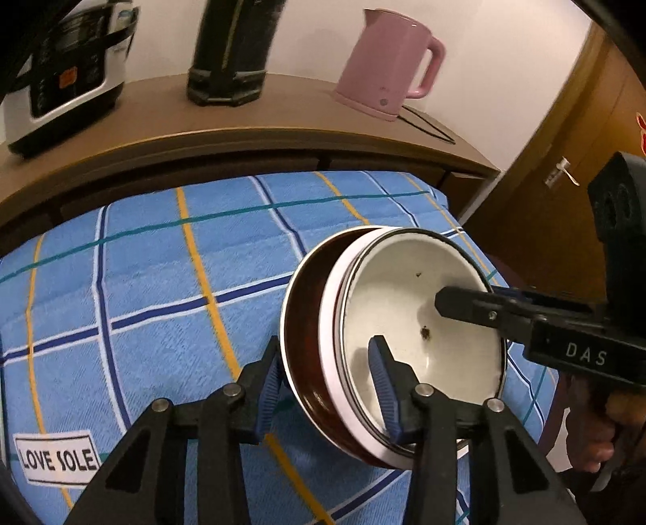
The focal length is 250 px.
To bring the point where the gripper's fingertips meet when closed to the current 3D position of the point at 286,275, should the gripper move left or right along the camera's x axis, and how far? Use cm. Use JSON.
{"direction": "left", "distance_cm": 2.8}

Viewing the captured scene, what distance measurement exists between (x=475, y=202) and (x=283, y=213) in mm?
805

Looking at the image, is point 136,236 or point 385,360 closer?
point 385,360

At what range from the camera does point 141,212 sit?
6.57 inches

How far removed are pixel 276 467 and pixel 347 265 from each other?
117mm

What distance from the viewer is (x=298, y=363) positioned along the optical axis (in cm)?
10.0

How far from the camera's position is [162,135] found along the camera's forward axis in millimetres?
169

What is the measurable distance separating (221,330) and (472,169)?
68.1 cm

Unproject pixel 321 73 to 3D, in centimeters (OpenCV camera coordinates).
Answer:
(-0.9, -56.8, 51.5)

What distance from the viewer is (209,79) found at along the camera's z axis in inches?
8.00

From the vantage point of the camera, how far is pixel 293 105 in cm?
30.0

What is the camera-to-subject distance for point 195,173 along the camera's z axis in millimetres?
218

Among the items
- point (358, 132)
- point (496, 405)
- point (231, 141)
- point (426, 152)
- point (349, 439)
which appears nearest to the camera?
point (496, 405)

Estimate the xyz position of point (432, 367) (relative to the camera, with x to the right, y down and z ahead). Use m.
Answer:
(0.074, 0.061, 0.151)

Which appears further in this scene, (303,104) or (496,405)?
(303,104)

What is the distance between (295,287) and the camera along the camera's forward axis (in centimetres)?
11.7

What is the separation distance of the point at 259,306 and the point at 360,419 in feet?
0.343

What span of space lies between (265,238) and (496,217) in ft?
2.796

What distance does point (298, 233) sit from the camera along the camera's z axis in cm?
20.9

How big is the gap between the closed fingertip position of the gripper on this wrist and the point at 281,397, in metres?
0.044

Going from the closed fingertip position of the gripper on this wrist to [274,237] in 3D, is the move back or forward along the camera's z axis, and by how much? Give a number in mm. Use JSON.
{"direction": "forward", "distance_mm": 68}

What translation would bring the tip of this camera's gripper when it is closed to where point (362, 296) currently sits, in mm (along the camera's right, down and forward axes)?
(21, -25, 7)

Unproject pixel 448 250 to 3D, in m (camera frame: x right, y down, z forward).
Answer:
(0.072, -0.016, 0.132)

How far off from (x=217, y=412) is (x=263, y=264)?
0.129m

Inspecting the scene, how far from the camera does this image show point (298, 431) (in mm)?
124

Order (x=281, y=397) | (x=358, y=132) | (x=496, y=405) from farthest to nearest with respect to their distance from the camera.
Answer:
(x=358, y=132) > (x=281, y=397) > (x=496, y=405)
